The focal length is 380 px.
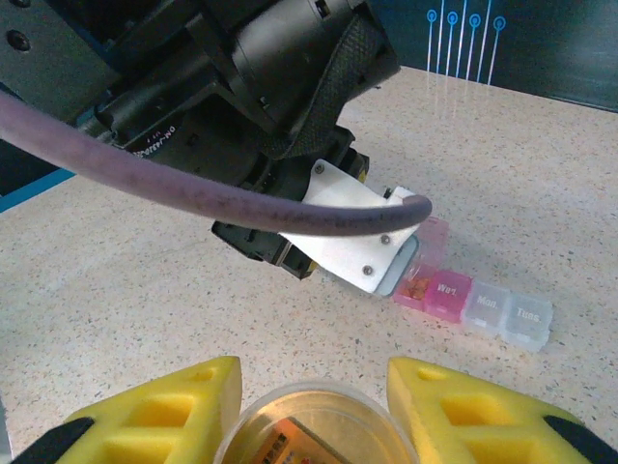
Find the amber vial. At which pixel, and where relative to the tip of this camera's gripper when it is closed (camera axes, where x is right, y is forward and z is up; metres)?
[309, 426], offset (-0.002, -0.019, -0.003)

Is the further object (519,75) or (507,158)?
(519,75)

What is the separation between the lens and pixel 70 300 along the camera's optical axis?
40.0 cm

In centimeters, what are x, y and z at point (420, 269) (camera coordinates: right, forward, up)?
(9.4, 32.2, -2.8)

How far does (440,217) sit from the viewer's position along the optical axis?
0.39 meters

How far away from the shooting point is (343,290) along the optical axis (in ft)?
1.14

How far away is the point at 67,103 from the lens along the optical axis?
13.4 cm

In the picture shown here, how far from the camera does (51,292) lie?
16.27 inches

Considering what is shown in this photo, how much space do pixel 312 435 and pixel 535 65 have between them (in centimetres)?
59.6

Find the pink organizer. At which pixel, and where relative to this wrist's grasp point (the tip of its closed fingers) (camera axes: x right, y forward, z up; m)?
(435,291), offset (0.099, 0.212, -0.010)

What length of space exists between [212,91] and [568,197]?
1.251ft

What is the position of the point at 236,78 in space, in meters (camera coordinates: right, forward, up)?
(-0.028, 0.144, 0.060)

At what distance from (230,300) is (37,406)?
18.1cm

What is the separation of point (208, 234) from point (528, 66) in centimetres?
48.4

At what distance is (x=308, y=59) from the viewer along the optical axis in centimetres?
13.8

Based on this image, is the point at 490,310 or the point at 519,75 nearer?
the point at 490,310

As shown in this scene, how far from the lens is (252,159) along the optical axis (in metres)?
0.19

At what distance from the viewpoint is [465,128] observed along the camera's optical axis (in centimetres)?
49.9

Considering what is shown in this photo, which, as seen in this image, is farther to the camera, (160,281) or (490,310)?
(160,281)
